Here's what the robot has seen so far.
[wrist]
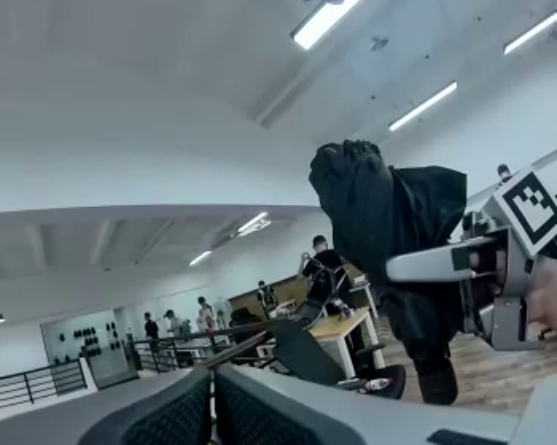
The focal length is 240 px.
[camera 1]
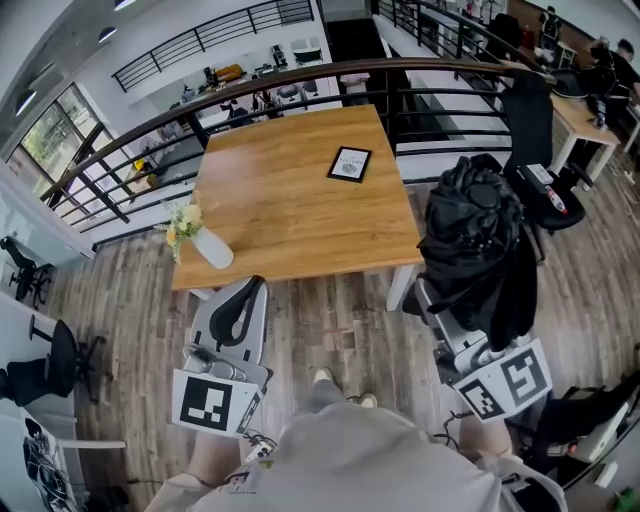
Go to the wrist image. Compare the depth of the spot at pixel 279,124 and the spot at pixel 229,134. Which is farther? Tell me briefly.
My answer is the spot at pixel 279,124.
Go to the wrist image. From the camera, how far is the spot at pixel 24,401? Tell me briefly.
Roughly 2.60 metres.
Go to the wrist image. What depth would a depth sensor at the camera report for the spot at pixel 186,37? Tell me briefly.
1.97 metres from the camera.
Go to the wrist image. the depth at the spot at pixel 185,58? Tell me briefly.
About 2.16 metres from the camera.
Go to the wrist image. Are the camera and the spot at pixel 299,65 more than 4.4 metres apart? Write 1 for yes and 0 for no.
0
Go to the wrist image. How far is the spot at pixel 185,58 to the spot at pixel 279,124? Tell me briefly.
approx 1.81 metres
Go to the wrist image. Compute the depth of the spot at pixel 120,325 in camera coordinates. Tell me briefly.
5.65 metres.
